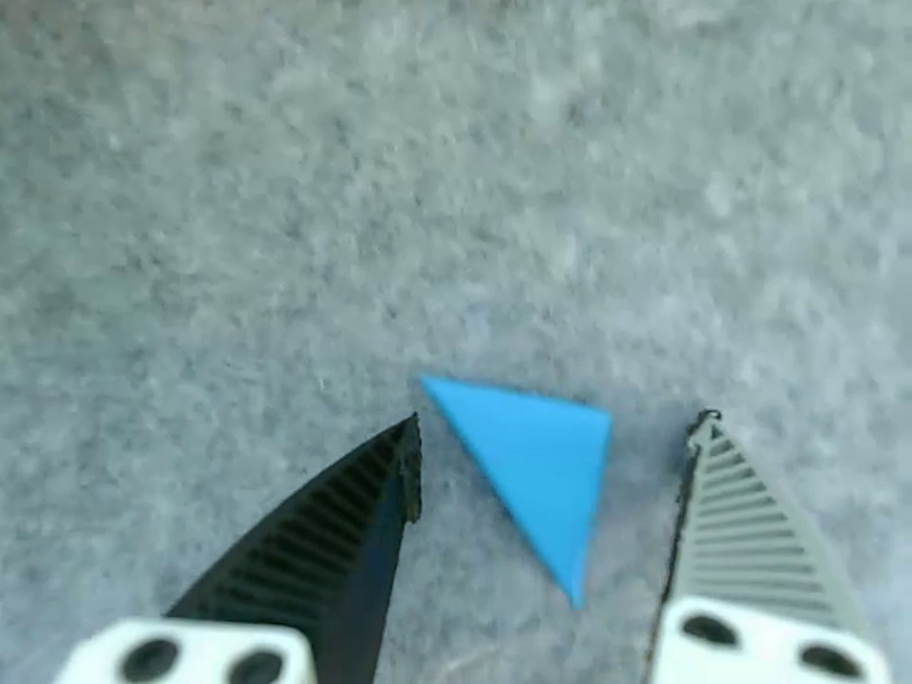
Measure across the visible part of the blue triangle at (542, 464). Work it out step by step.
Physical span ≈ 2.3 cm
Opposite edges: (499, 494), (610, 419)
Apparent span = sqrt((610 - 499)^2 + (494 - 419)^2) = 134 px
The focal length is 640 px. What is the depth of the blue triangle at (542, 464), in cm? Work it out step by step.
Distance = focal length * physical span / apparent span = 640 * 2.3 / 134 = 11.0 cm
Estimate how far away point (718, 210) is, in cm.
12.1
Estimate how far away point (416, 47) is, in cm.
12.5
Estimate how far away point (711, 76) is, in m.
0.122
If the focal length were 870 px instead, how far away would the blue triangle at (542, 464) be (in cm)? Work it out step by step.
Distance = focal length * physical span / apparent span = 870 * 2.3 / 134 = 14.9 cm
